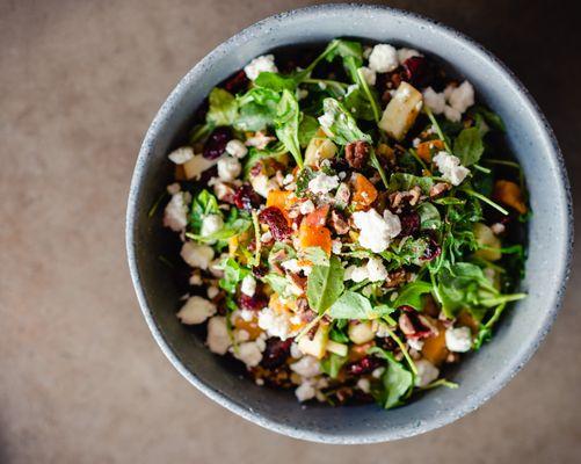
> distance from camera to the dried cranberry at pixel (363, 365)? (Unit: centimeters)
47.6 cm
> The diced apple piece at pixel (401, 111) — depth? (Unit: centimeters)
45.3 cm
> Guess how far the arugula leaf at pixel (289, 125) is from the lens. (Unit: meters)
0.450 m
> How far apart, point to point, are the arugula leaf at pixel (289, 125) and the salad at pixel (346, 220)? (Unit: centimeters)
5.3 cm
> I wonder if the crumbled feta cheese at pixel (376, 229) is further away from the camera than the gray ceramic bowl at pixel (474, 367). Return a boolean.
false
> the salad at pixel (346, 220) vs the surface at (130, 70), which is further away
the surface at (130, 70)
